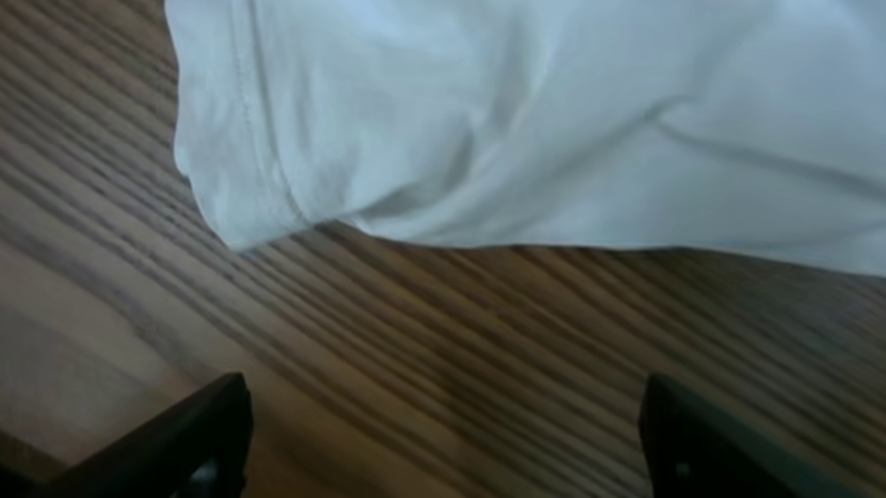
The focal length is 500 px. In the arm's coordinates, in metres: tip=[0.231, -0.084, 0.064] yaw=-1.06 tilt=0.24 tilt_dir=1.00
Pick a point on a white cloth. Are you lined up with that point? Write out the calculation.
White cloth: pixel (607, 98)
Spot straight below the gripper: (473, 263)
Error right in the picture ≈ 0.041 m
Error up in the picture ≈ 0.056 m
Picture right, in the arm's axes = (cos(yaw), sin(yaw)) = (cos(-1.06), sin(-1.06)) = (0.489, -0.872)
Picture up, in the arm's axes = (-sin(yaw), cos(yaw)) = (0.872, 0.489)
Move = error right × picture right + error up × picture up = 0.041 × (0.489, -0.872) + 0.056 × (0.872, 0.489) = (0.069, -0.008) m
Goal = tip + move = (0.231, -0.084) + (0.069, -0.008) = (0.300, -0.092) m
Length of the move = √(0.069² + (-0.008)²) = 0.069 m
Lined up (within 0.02 m)? 0.069 ≥ 0.02, so no
